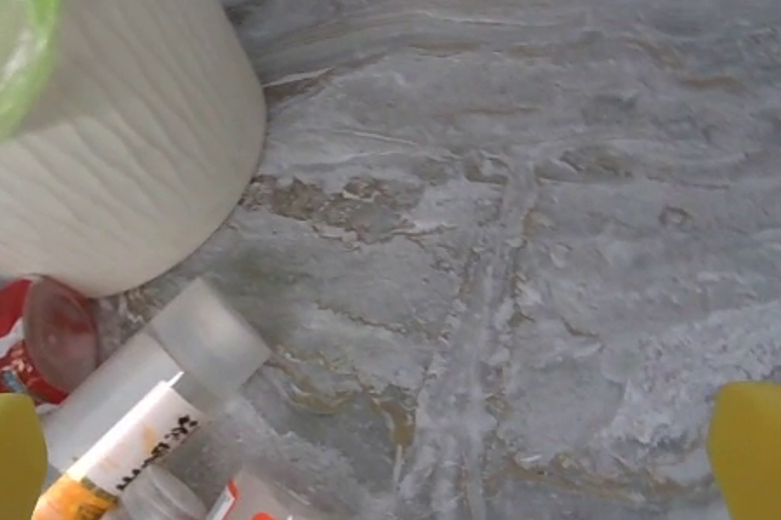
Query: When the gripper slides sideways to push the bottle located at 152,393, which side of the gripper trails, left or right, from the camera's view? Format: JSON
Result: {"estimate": "right"}
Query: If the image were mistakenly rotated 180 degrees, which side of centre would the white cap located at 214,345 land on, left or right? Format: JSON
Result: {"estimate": "right"}
